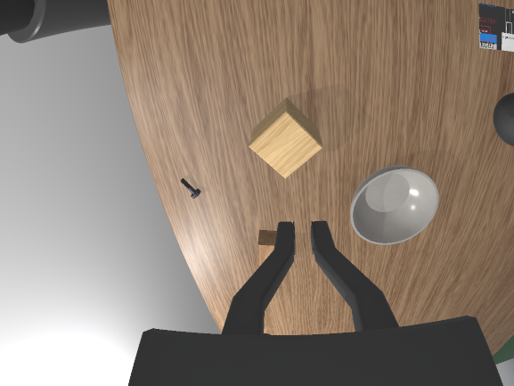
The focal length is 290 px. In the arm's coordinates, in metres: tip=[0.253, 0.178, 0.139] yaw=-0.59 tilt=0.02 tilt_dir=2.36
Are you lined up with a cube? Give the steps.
Cube: pixel (286, 138)
Spot straight below the gripper: (296, 139)
Gap right in the picture: about -0.009 m
Gap up in the picture: about 0.001 m
Picture right, in the arm's axes = (cos(yaw), sin(yaw)) = (cos(-0.59), sin(-0.59)) = (0.831, -0.556)
Picture up, in the arm's axes = (-sin(yaw), cos(yaw)) = (0.556, 0.831)
Move = gap right * picture right + gap up * picture up = -0.009 * (0.831, -0.556) + 0.001 * (0.556, 0.831) = (-0.007, 0.006) m
New position = tip + move = (0.253, 0.178) + (-0.007, 0.006) = (0.246, 0.184) m
Distance to move = sqrt((-0.007)^2 + 0.006^2) = 0.009 m
Lined up (within 0.02 m)? 0.009 < 0.02, so yes
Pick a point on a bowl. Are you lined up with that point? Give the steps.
Bowl: pixel (394, 205)
Spot straight below the gripper: (296, 139)
Gap right in the picture: about 0.133 m
Gap up in the picture: about -0.113 m
Picture right, in the arm's axes = (cos(yaw), sin(yaw)) = (cos(-0.59), sin(-0.59)) = (0.831, -0.556)
Picture up, in the arm's axes = (-sin(yaw), cos(yaw)) = (0.556, 0.831)
Move = gap right * picture right + gap up * picture up = 0.133 * (0.831, -0.556) + (-0.113) * (0.556, 0.831) = (0.048, -0.168) m
New position = tip + move = (0.253, 0.178) + (0.048, -0.168) = (0.301, 0.010) m
Distance to move = sqrt(0.048^2 + (-0.168)^2) = 0.175 m
Lined up (within 0.02 m)? 0.175 >= 0.02, so no
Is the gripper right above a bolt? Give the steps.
Bolt: pixel (191, 189)
Spot straight below the gripper: (296, 139)
Gap right in the picture: about -0.131 m
Gap up in the picture: about -0.081 m
Picture right, in the arm's axes = (cos(yaw), sin(yaw)) = (cos(-0.59), sin(-0.59)) = (0.831, -0.556)
Picture up, in the arm's axes = (-sin(yaw), cos(yaw)) = (0.556, 0.831)
Move = gap right * picture right + gap up * picture up = -0.131 * (0.831, -0.556) + (-0.081) * (0.556, 0.831) = (-0.154, 0.006) m
New position = tip + move = (0.253, 0.178) + (-0.154, 0.006) = (0.099, 0.184) m
Distance to move = sqrt((-0.154)^2 + 0.006^2) = 0.154 m
Lined up (within 0.02 m)? 0.154 >= 0.02, so no
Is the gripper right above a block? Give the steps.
Block: pixel (265, 245)
Spot straight below the gripper: (296, 139)
Gap right in the picture: about -0.039 m
Gap up in the picture: about -0.157 m
Picture right, in the arm's axes = (cos(yaw), sin(yaw)) = (cos(-0.59), sin(-0.59)) = (0.831, -0.556)
Picture up, in the arm's axes = (-sin(yaw), cos(yaw)) = (0.556, 0.831)
Move = gap right * picture right + gap up * picture up = -0.039 * (0.831, -0.556) + (-0.157) * (0.556, 0.831) = (-0.120, -0.109) m
New position = tip + move = (0.253, 0.178) + (-0.120, -0.109) = (0.133, 0.069) m
Distance to move = sqrt((-0.120)^2 + (-0.109)^2) = 0.162 m
Lined up (within 0.02 m)? 0.162 >= 0.02, so no
